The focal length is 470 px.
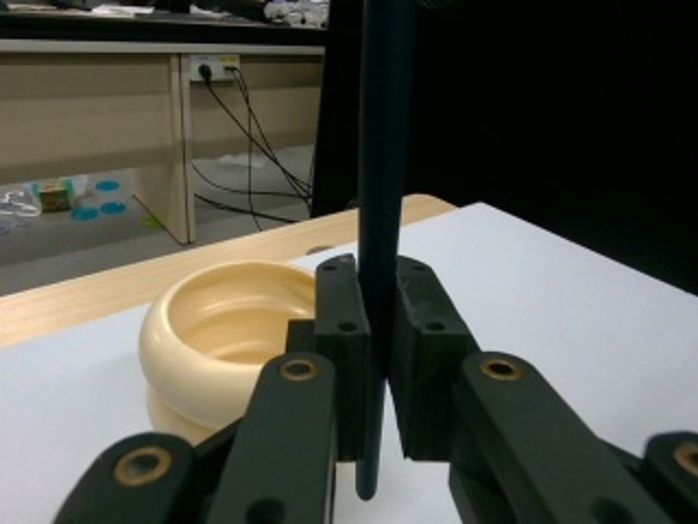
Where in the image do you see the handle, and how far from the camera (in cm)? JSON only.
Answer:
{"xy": [382, 164], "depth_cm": 8.1}

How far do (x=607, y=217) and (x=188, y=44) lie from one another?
1.152m

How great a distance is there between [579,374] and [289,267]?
240 mm

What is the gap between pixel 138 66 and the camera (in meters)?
1.335

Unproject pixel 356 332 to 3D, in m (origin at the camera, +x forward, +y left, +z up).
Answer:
(0.076, -0.001, -0.011)

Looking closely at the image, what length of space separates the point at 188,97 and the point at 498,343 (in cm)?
137.6

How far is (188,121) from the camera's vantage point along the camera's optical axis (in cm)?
149.5

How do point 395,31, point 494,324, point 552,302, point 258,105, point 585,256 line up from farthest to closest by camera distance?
point 258,105, point 585,256, point 552,302, point 494,324, point 395,31

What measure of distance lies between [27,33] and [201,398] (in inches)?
50.94

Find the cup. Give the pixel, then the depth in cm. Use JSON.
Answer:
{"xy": [223, 328], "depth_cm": 25.4}

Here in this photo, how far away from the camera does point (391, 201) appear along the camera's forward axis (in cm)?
8.5

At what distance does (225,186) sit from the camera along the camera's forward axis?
6.883ft

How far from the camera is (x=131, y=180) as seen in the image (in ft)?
6.469

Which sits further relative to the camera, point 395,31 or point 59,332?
point 59,332

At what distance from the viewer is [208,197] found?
79.07 inches

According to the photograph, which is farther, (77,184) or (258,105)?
(77,184)

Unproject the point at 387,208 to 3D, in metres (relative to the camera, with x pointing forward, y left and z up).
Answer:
(0.086, -0.007, 0.010)

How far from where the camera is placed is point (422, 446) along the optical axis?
8.4 cm

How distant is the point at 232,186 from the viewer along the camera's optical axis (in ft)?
6.909
